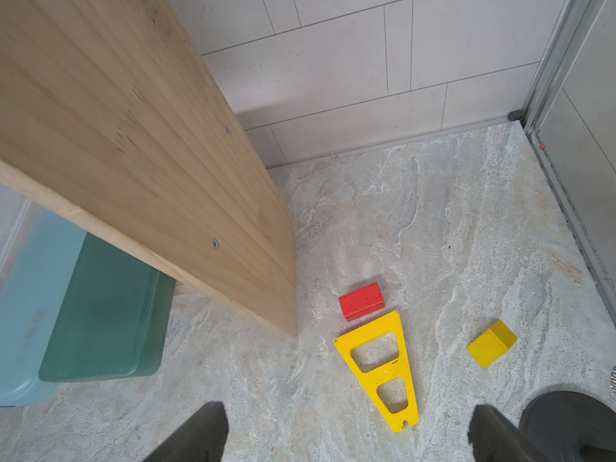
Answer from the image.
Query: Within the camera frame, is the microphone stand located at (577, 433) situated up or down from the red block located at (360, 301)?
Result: down
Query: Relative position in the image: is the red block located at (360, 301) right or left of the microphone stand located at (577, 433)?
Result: left
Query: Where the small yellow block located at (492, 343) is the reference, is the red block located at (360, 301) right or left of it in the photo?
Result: left
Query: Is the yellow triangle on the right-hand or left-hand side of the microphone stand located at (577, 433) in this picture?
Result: left
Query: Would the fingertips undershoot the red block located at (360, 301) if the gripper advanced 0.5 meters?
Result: no
